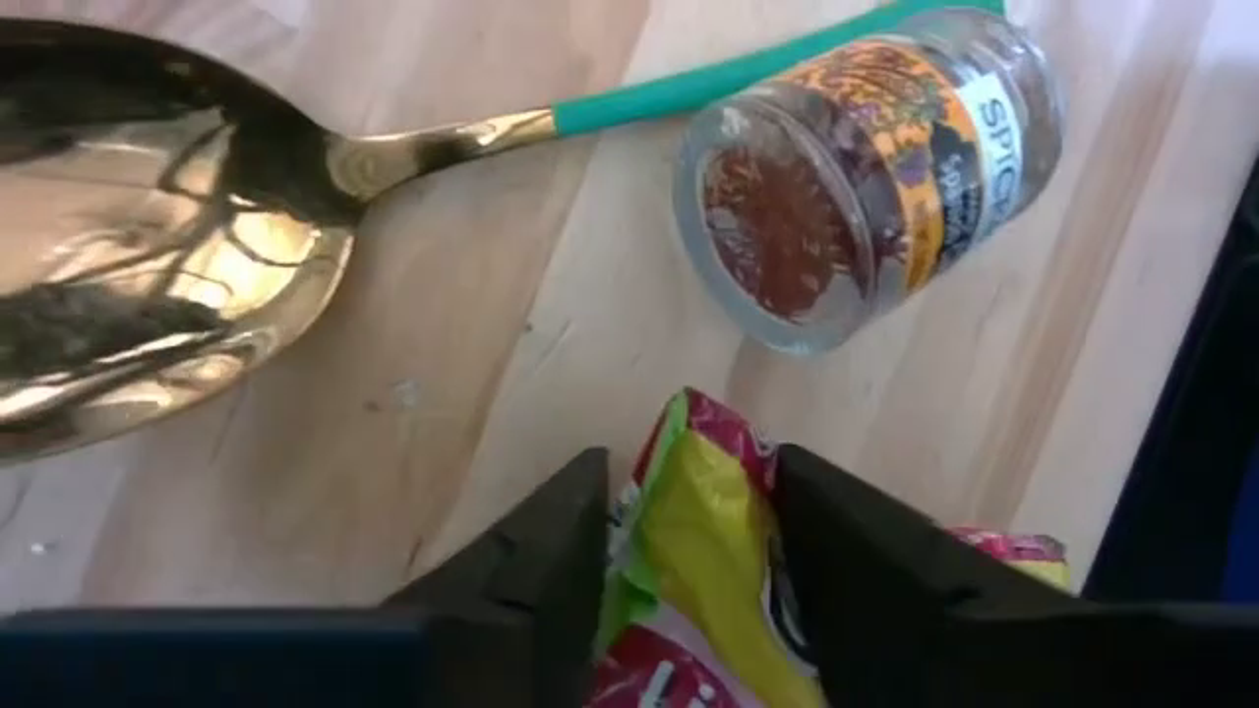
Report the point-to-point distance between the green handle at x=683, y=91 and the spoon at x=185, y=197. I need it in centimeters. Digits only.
7.2

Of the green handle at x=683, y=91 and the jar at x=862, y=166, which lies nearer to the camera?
jar

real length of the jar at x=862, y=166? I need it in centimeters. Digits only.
6.1

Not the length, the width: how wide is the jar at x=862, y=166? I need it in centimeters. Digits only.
3.5

